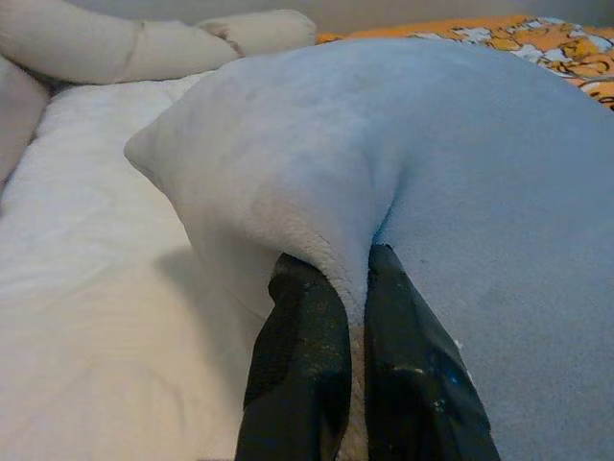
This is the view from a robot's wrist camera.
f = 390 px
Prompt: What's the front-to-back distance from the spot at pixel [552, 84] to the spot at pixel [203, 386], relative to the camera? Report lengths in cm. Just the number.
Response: 14.1

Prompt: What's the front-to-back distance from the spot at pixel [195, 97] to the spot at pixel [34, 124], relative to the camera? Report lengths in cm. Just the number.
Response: 49.5

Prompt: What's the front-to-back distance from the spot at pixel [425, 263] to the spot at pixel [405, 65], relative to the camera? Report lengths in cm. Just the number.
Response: 5.2

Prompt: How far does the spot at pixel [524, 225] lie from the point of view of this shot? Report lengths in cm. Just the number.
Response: 11.4

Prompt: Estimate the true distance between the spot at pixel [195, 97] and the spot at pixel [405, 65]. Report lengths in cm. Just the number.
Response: 14.6

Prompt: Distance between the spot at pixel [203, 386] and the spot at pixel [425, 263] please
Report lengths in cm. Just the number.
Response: 25.7

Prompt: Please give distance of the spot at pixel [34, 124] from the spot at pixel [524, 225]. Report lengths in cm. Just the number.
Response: 88.3

